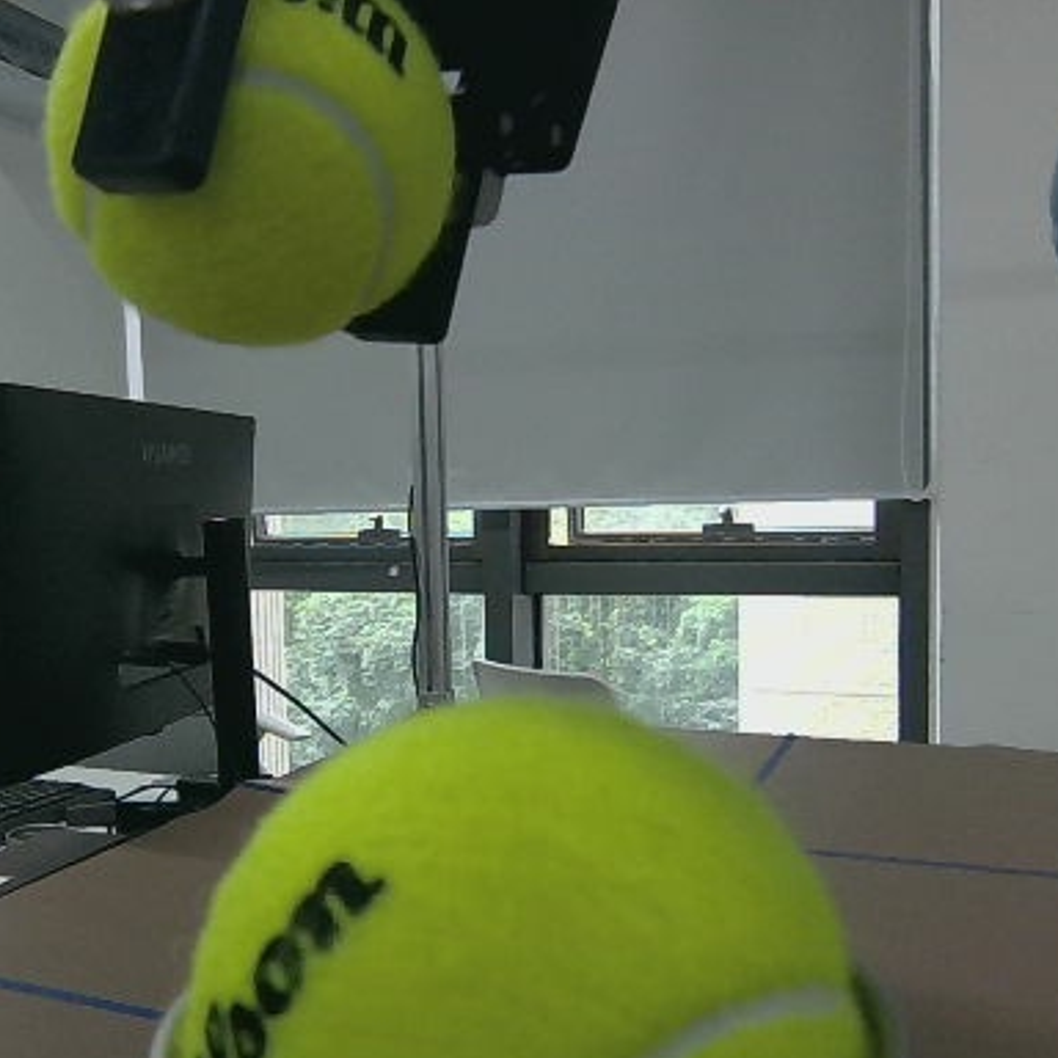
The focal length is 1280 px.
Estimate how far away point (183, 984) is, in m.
0.682
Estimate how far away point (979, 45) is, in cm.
218.8
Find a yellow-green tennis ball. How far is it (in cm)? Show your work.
Pixel: (318, 210)
Edge pixels: (70, 226), (440, 74)
Span in pixels = √((440 − 70)² + (226 − 74)²) = 400 px
True span ≈ 6.4 cm
Depth = focal length × true span ÷ span in pixels = 1280 × 6.4 ÷ 400 = 20.5 cm
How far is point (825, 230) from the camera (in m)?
2.391
